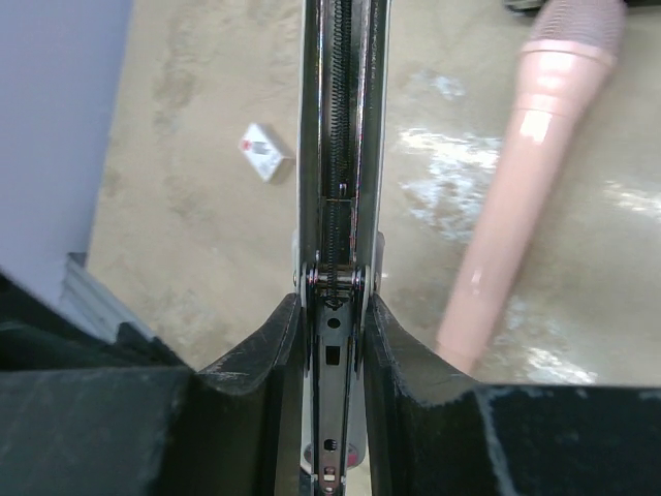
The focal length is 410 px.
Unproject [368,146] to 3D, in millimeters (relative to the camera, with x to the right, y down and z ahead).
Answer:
(8, -29, 110)

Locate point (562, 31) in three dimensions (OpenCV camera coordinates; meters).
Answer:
(0.115, -0.114, 0.206)

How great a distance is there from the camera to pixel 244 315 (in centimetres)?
41.4

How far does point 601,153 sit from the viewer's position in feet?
0.771

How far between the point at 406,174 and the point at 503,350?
0.470ft

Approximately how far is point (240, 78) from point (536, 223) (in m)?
0.323

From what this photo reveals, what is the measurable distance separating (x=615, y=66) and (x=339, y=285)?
20.4 cm

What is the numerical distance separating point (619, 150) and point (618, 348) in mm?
114

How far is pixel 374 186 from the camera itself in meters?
0.113

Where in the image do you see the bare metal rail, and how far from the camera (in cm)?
(341, 155), 11.0 cm

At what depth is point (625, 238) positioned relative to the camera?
0.751 ft

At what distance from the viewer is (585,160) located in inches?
9.45

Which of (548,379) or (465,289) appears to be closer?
(548,379)

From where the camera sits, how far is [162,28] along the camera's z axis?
1.639 ft

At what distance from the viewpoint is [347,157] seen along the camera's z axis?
0.111 meters

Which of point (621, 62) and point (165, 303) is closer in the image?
point (621, 62)

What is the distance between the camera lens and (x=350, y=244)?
119 mm

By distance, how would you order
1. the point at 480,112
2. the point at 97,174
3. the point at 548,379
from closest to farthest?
the point at 548,379 < the point at 480,112 < the point at 97,174
